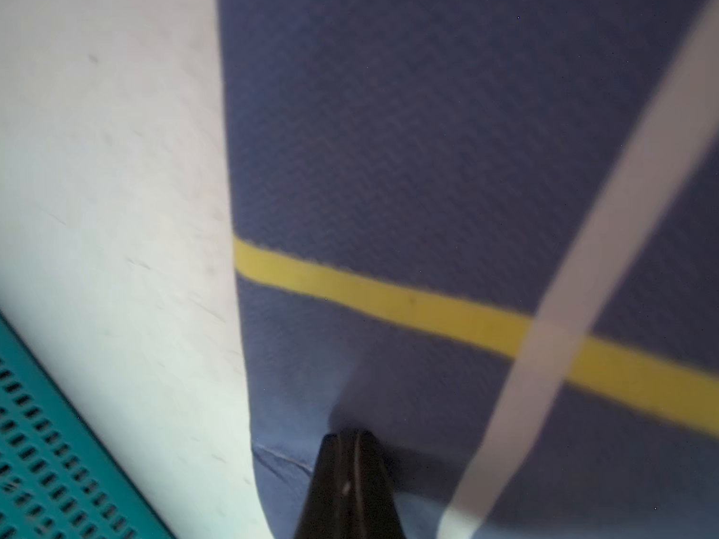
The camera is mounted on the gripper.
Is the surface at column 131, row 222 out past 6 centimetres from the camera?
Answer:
yes
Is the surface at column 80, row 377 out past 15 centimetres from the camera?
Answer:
yes
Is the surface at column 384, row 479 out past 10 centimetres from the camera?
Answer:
no
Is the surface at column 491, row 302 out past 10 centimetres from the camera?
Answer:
no
